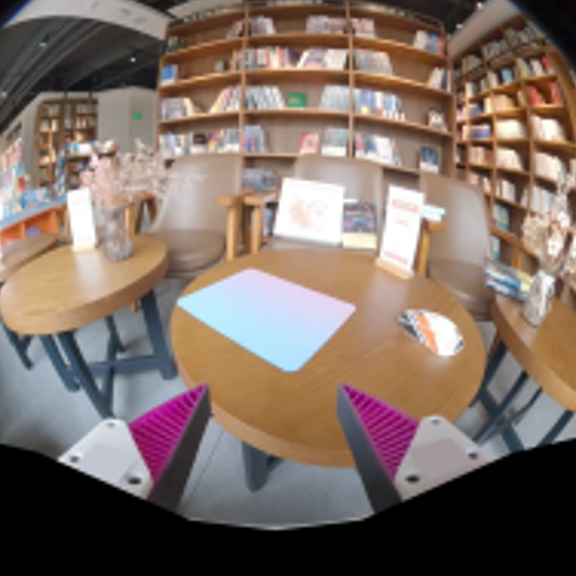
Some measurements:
- camera range to the pale mat at pixel (x=268, y=317): 0.447 meters
- camera depth of the mouse at pixel (x=433, y=332): 0.382 meters
- the round counter at pixel (x=295, y=375) range from camera: 0.333 meters
- point (x=387, y=249) depth: 0.663 meters
- straight-line distance point (x=188, y=418) to point (x=338, y=200): 1.172 meters
- point (x=188, y=418) distance from viewpoint: 0.108 meters
- 3D dist point (x=283, y=78) to the round counter at pixel (x=295, y=375): 2.298 meters
